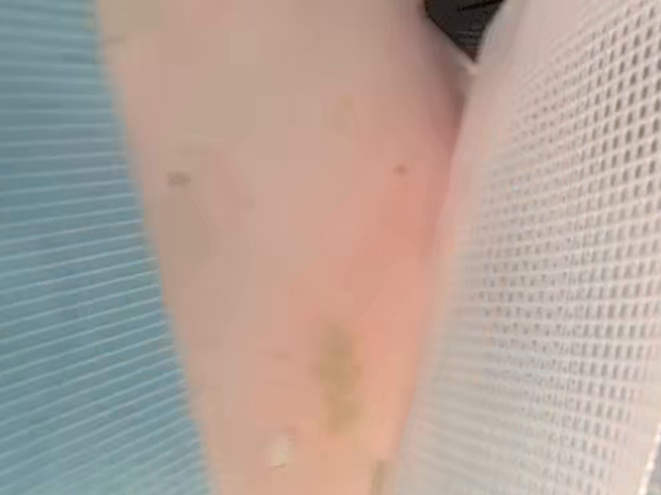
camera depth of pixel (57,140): 164 mm
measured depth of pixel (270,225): 206 mm
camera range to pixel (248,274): 199 mm
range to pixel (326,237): 223 mm
